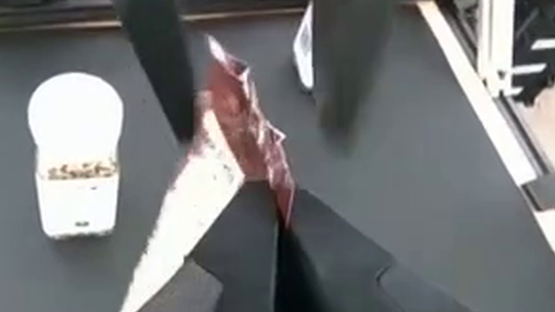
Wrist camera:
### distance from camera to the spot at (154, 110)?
I'd say 17.2 inches.

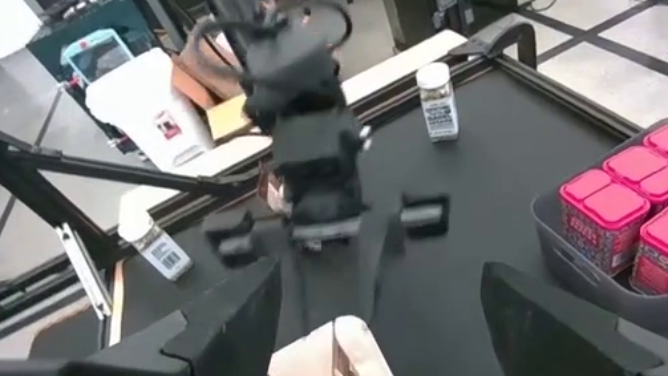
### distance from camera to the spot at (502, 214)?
I'd say 20.3 inches.

